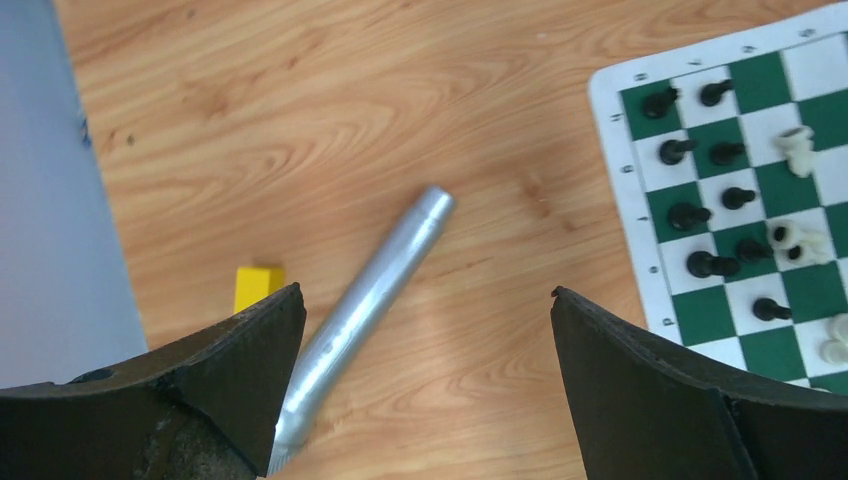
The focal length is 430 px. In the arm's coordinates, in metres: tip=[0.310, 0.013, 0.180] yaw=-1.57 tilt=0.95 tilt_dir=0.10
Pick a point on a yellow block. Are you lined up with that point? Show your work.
Yellow block: pixel (260, 280)
Spot straight below the gripper: (459, 279)
Gap right in the picture ≈ -0.139 m
Gap up in the picture ≈ -0.002 m
Picture right, in the arm's axes = (cos(yaw), sin(yaw)) = (cos(-1.57), sin(-1.57)) = (0.001, -1.000)
Picture up, in the arm's axes = (-sin(yaw), cos(yaw)) = (1.000, 0.001)
Move = gap right × picture right + gap up × picture up = -0.139 × (0.001, -1.000) + (-0.002) × (1.000, 0.001) = (-0.002, 0.139) m
Target = tip + move = (0.310, 0.013) + (-0.002, 0.139) = (0.308, 0.152) m
Length of the move = √((-0.002)² + 0.139²) = 0.139 m
Lined up (within 0.02 m)? 0.139 ≥ 0.02, so no
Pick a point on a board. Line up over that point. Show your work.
Board: pixel (781, 60)
Spot straight below the gripper: (459, 279)
Gap right in the picture ≈ 0.220 m
Gap up in the picture ≈ 0.153 m
Picture right, in the arm's axes = (cos(yaw), sin(yaw)) = (cos(-1.57), sin(-1.57)) = (0.001, -1.000)
Picture up, in the arm's axes = (-sin(yaw), cos(yaw)) = (1.000, 0.001)
Move = gap right × picture right + gap up × picture up = 0.220 × (0.001, -1.000) + 0.153 × (1.000, 0.001) = (0.153, -0.220) m
Target = tip + move = (0.310, 0.013) + (0.153, -0.220) = (0.463, -0.207) m
Length of the move = √(0.153² + (-0.220)²) = 0.268 m
Lined up already (within 0.02 m)? 0.268 ≥ 0.02, so no
